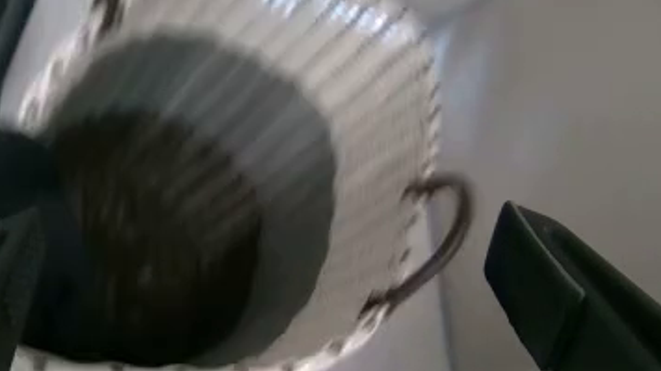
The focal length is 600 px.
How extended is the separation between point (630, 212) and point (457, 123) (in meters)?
0.384

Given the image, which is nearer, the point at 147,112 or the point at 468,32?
the point at 147,112

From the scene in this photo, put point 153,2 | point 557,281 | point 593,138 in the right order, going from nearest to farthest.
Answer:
point 557,281, point 153,2, point 593,138

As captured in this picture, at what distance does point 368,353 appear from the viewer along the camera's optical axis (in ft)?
3.490

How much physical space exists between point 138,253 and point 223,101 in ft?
0.815

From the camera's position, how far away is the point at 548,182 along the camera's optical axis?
1182mm

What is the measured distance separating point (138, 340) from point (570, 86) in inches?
35.24

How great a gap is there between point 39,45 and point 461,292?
0.895m

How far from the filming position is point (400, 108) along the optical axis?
674mm

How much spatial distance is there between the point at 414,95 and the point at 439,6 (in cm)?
75.9

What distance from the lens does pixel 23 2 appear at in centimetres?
56.5

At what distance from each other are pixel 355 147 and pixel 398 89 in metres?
0.078

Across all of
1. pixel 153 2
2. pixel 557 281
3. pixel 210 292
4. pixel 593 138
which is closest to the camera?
pixel 557 281

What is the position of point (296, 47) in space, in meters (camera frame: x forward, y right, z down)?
(0.696, -0.043, -0.156)

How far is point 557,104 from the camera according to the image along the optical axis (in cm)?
120.6

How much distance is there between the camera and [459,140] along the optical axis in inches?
52.31

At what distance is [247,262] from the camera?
79.2 cm

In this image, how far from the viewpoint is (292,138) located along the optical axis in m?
0.779

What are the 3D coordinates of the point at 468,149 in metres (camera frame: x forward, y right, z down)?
(1.307, 0.270, -0.073)

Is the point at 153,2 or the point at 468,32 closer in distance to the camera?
the point at 153,2

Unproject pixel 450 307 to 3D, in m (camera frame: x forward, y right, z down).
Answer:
(1.250, 0.231, 0.243)

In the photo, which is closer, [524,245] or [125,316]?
[524,245]

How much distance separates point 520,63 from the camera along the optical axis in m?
1.272
